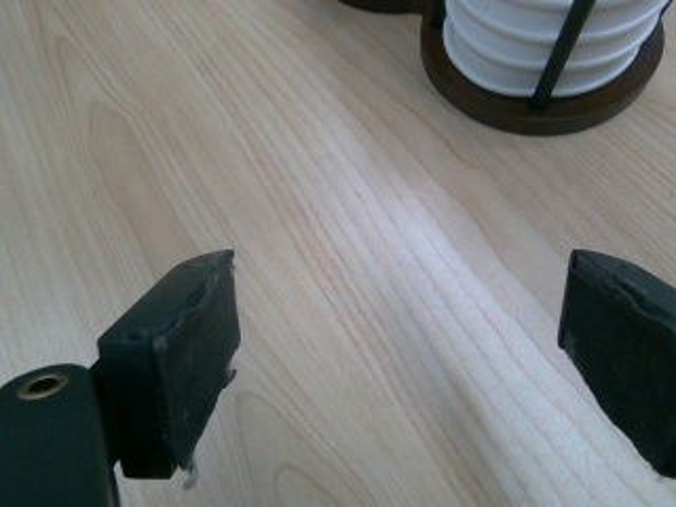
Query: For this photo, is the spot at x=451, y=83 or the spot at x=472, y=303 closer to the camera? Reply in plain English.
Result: I'd say the spot at x=472, y=303.
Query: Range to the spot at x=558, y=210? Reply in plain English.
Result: That's 18.2 cm.
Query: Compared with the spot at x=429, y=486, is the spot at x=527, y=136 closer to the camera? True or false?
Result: false
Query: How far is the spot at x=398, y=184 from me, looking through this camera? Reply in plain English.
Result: 19.7 cm or so.
